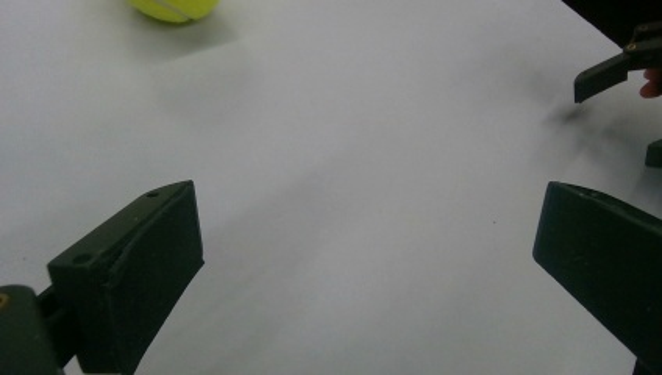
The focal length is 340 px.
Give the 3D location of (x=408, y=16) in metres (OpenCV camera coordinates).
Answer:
(0.068, -0.151, 0.297)

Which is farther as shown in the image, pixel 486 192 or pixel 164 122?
pixel 486 192

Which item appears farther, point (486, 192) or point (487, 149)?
point (487, 149)

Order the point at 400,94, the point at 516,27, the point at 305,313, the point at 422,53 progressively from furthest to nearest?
the point at 516,27 → the point at 422,53 → the point at 400,94 → the point at 305,313

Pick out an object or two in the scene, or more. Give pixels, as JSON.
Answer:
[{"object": "ball", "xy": [172, 7]}]

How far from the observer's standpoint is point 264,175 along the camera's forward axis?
18.5cm

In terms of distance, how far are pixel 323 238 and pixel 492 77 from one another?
0.223 meters

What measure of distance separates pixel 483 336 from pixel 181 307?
0.152m

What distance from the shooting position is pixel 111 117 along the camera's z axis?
174 millimetres

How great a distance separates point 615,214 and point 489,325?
13.5cm

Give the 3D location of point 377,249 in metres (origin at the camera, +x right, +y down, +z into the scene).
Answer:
(0.025, 0.033, 0.185)

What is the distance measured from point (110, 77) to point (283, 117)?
96mm

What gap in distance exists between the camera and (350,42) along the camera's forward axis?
0.845 feet

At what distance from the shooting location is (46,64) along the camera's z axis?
0.176 meters

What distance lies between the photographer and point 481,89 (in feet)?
0.923

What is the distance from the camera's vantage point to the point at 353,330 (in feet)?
0.529

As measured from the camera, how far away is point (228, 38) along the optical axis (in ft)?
0.731

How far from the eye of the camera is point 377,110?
0.233 m
